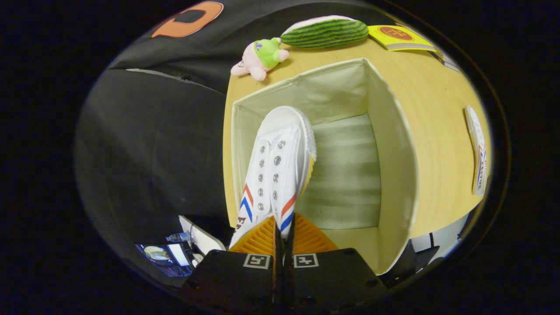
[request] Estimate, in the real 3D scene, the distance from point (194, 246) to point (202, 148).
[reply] 69.8 cm
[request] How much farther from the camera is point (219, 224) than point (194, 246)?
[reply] 22.9 cm
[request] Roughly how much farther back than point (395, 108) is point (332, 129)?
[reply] 18.6 cm
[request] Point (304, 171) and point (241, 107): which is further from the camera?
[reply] Point (241, 107)
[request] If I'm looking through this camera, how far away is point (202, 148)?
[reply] 73.7 cm
